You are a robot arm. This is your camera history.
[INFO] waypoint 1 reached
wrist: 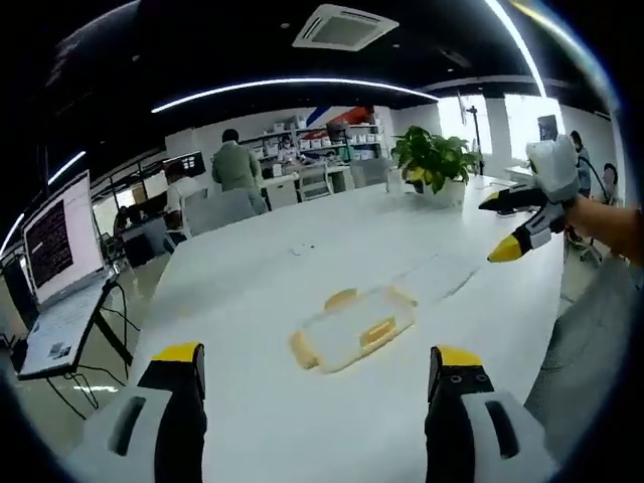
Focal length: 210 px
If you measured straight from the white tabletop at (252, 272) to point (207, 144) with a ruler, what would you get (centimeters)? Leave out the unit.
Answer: 582.3
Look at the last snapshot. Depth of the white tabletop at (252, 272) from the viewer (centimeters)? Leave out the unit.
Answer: 53.3
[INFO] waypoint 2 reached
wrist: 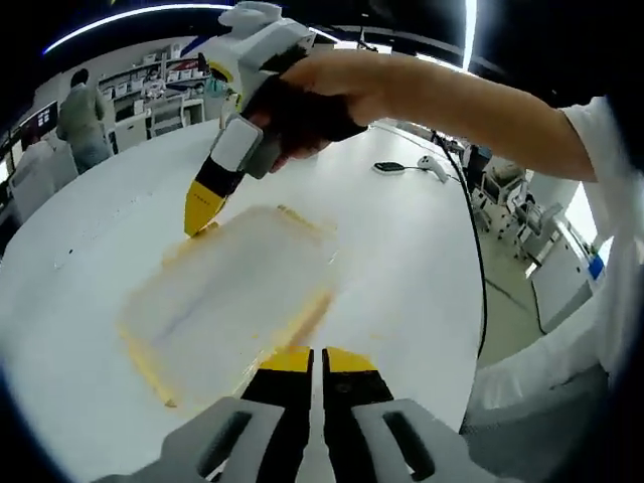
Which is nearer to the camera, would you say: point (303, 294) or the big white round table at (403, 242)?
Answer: point (303, 294)
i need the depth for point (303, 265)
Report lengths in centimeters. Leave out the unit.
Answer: 25.5
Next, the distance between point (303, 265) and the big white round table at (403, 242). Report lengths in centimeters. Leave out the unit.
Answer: 16.9
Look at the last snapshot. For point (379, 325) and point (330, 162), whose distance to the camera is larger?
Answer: point (330, 162)
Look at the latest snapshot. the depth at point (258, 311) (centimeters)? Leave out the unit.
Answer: 20.1
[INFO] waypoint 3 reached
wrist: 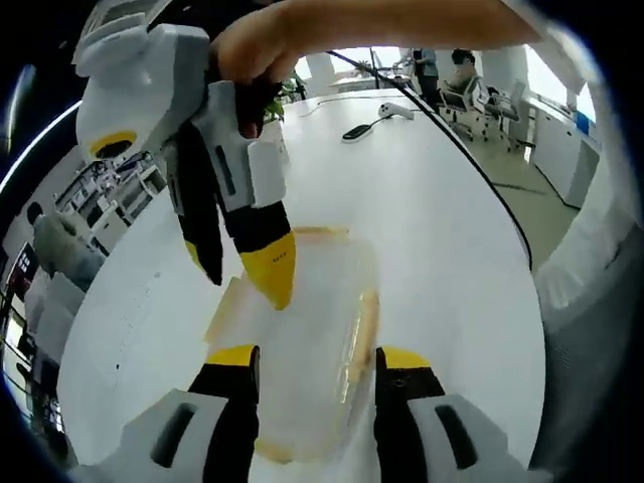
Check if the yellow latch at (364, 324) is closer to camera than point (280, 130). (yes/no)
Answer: Yes.
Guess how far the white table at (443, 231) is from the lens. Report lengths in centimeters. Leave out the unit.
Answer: 23.6
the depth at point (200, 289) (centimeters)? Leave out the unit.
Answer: 28.1
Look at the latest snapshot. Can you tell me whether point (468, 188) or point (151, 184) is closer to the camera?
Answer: point (468, 188)
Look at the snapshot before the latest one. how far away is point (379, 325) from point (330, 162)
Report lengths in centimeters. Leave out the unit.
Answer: 43.2
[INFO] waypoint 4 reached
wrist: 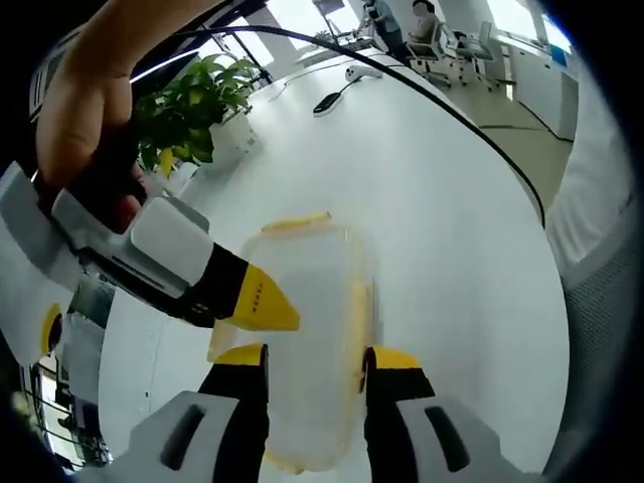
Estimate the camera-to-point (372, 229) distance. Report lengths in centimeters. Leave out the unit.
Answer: 22.1
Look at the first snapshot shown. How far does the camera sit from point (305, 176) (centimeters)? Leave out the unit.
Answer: 315.0
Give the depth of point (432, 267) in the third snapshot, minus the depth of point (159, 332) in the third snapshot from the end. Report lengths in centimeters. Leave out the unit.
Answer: 5.2
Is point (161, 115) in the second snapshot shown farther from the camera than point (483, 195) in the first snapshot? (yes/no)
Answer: Yes.
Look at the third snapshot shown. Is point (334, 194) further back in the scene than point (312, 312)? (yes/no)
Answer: Yes.
